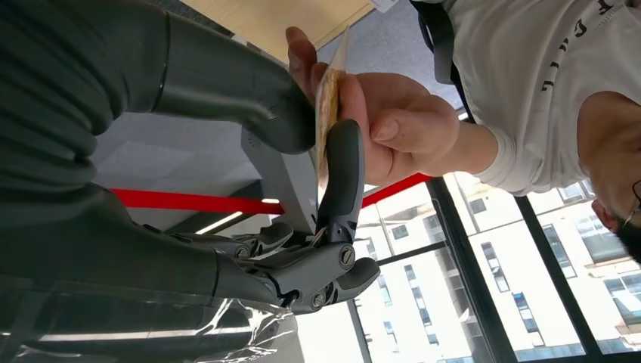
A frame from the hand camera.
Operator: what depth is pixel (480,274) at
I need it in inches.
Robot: Depth: 109.8 in.
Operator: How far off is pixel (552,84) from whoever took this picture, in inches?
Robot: Estimated at 24.7 in.
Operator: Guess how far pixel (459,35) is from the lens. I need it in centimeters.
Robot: 78.3 cm from the camera.
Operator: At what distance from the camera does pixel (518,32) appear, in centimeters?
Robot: Its depth is about 67.3 cm.
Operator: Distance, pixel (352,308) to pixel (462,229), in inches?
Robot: Roughly 57.2 in in a straight line.
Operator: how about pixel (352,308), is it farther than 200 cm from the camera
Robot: yes
